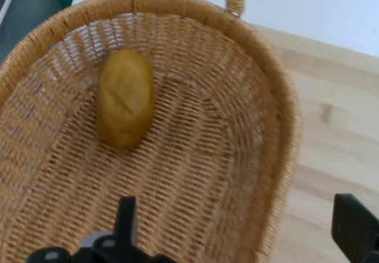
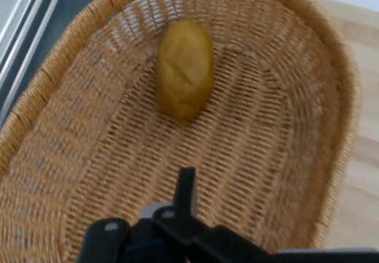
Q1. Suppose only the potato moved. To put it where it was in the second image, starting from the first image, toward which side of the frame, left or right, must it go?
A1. right

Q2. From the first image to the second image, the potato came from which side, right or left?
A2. left

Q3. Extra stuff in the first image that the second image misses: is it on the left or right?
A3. right

